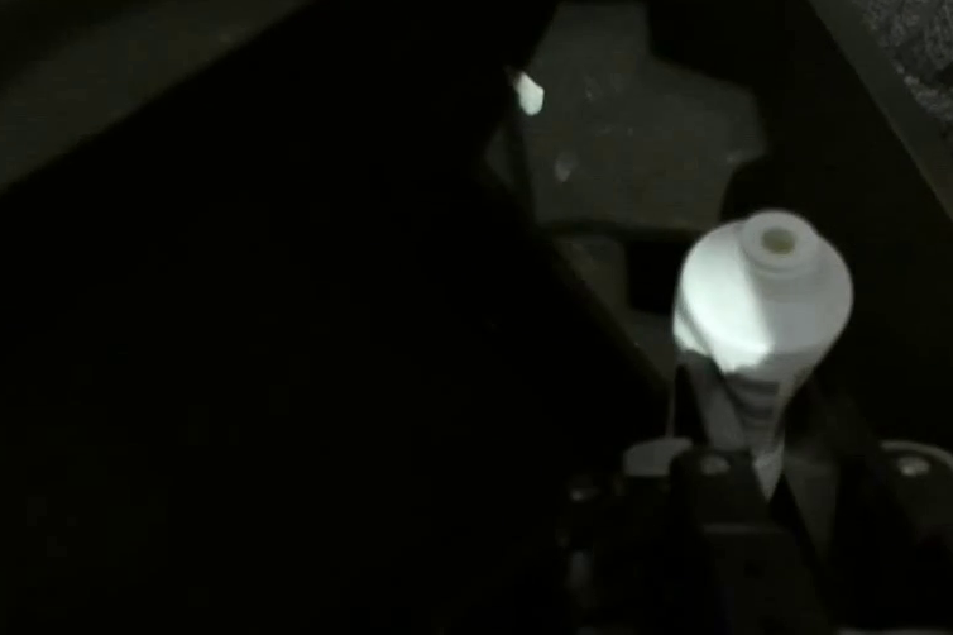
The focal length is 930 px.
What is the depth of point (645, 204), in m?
0.28
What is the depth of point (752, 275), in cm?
14.7
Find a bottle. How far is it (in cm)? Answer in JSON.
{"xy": [764, 285], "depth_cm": 14.7}
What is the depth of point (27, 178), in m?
0.09
